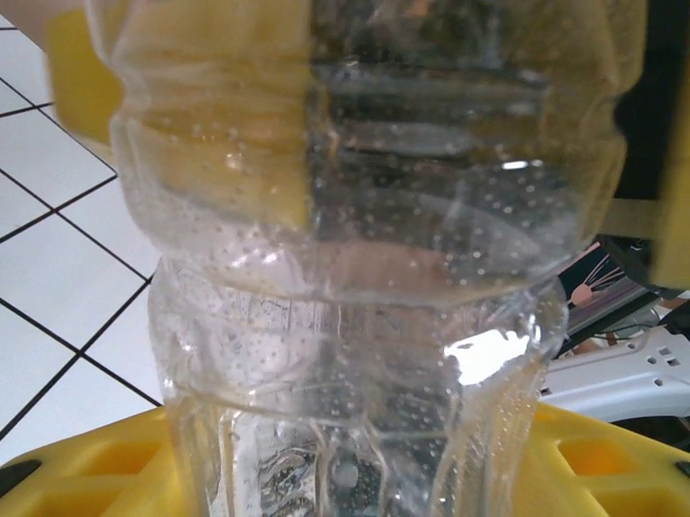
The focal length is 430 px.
Query: In this picture, how far from the camera is the point at x=45, y=100?
Result: approximately 17.7 inches
Query: Along the viewing direction, how far away is the point at x=609, y=319?
Result: approximately 23.8 inches
Query: Say whether the point at x=26, y=27 sits closer to the lens than the point at x=40, y=142 does. (Y/N)
Result: N
